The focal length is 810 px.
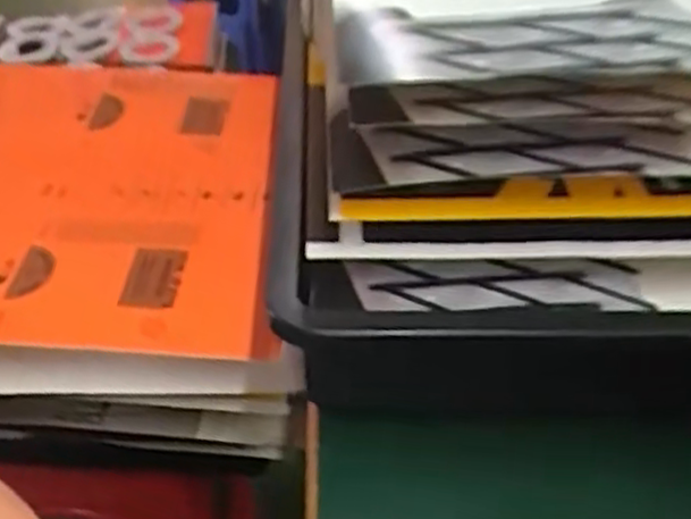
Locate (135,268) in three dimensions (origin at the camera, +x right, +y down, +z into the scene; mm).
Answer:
(-153, 6, 580)

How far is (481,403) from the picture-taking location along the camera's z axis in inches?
15.32

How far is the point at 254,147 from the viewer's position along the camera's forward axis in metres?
0.66

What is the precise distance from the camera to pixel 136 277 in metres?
0.57

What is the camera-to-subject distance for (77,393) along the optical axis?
52.8 centimetres

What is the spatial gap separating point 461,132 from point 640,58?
72 millimetres

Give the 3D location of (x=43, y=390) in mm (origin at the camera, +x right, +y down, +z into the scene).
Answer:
(-205, 88, 527)

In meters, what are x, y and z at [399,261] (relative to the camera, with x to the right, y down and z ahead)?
(0.025, 0.001, 0.379)

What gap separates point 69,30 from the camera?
5.766ft

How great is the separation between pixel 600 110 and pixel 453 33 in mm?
69

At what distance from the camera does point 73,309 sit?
1.800 feet

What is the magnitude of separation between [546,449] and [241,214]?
0.32 m

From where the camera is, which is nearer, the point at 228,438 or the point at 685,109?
the point at 685,109

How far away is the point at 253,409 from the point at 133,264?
14.0 centimetres

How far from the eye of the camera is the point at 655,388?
0.38 meters

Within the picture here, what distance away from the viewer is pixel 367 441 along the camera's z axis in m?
0.42

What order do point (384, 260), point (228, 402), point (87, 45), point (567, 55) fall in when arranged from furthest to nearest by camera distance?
point (87, 45) → point (228, 402) → point (384, 260) → point (567, 55)

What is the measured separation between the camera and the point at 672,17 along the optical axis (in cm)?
35.8

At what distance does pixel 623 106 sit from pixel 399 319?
0.12 m

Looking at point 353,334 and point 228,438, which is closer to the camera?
point 353,334

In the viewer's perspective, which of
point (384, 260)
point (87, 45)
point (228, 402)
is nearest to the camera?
point (384, 260)

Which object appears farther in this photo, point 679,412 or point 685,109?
point 679,412

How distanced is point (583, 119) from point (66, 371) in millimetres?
354
